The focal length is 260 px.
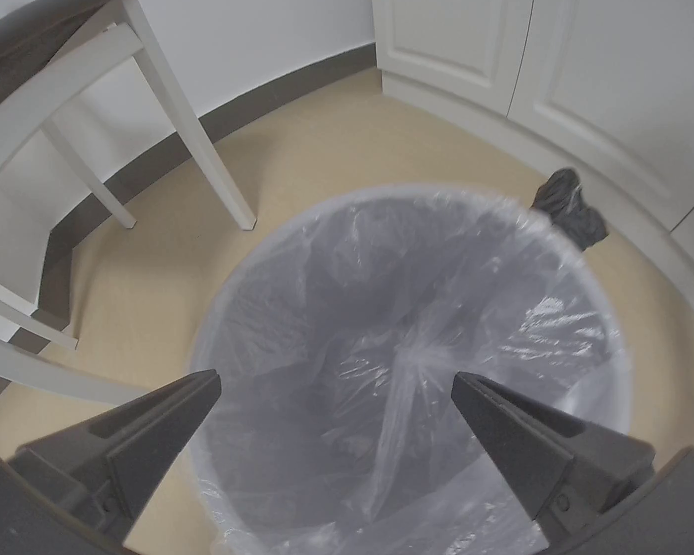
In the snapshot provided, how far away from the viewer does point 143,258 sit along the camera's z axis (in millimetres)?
473

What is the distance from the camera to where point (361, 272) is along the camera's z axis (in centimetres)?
17.3

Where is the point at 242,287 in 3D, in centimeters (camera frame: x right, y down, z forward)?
(-5.9, 0.6, 13.8)

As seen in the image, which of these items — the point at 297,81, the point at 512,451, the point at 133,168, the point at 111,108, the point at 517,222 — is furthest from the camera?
the point at 297,81

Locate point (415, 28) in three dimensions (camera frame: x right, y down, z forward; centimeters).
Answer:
(16.7, -55.9, 41.5)

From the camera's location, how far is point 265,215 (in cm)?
48.4

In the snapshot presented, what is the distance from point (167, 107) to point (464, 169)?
0.539 m

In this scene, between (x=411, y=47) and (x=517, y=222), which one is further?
(x=411, y=47)

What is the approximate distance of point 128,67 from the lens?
35.4cm

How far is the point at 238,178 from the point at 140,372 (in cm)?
46.2

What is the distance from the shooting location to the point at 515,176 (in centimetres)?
46.6

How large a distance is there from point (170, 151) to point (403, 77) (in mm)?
685

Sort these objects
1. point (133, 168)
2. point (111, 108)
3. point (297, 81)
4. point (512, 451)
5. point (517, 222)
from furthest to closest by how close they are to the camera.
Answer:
point (297, 81) → point (133, 168) → point (111, 108) → point (517, 222) → point (512, 451)

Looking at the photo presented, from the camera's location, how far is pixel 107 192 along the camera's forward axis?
1.411 ft

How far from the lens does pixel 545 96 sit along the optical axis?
1.084ft

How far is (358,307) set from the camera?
18.7 centimetres

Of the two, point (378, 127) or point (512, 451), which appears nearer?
point (512, 451)

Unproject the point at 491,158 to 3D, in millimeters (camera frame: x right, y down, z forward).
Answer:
(329, -258, 496)

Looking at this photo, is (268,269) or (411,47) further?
(411,47)

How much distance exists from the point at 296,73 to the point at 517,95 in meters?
0.636

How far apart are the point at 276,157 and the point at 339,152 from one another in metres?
0.155

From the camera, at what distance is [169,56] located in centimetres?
40.2

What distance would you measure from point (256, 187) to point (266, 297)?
1.526 feet
